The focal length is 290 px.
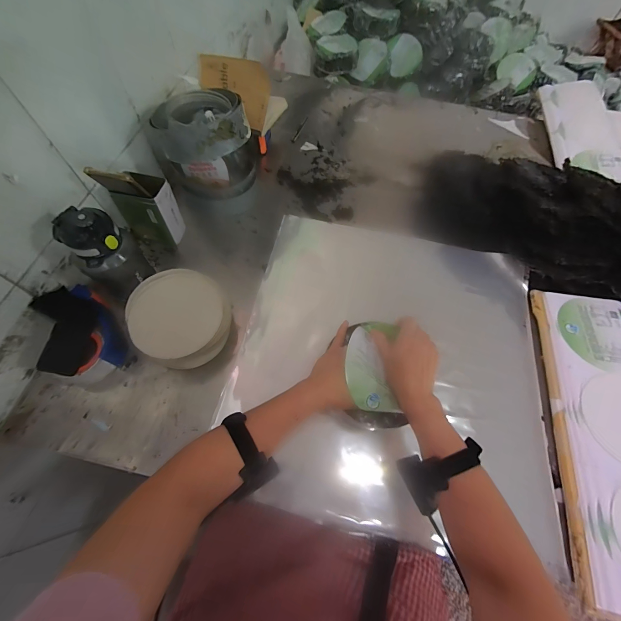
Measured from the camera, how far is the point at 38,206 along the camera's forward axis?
44.5cm

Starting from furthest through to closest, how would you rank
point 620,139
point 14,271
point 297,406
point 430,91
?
point 430,91 → point 620,139 → point 14,271 → point 297,406

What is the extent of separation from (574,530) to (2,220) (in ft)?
3.069

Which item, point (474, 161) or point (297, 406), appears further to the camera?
point (474, 161)

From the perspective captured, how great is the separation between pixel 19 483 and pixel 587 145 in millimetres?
1466

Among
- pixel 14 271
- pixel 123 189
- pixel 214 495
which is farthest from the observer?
pixel 123 189

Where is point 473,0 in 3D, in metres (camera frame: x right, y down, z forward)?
(0.812, -1.545, 1.444)

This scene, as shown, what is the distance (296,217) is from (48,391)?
0.559m

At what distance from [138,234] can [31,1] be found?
0.346 m

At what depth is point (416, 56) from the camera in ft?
3.813

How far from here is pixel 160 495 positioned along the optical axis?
0.957 feet

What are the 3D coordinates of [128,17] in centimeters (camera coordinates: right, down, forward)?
(-32.7, -52.7, 52.1)

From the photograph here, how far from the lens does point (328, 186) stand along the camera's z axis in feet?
2.457

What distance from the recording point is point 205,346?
47.0 centimetres

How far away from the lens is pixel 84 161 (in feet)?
1.665

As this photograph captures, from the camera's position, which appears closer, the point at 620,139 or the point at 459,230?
the point at 459,230

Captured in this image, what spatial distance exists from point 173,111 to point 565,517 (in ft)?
3.182

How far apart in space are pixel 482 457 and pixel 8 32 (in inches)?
35.88

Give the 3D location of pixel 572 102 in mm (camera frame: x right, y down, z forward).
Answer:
(747, -591, 825)

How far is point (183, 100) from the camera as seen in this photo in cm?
57.0

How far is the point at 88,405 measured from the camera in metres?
0.477

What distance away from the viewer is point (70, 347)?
0.457 metres

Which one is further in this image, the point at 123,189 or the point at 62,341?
the point at 123,189
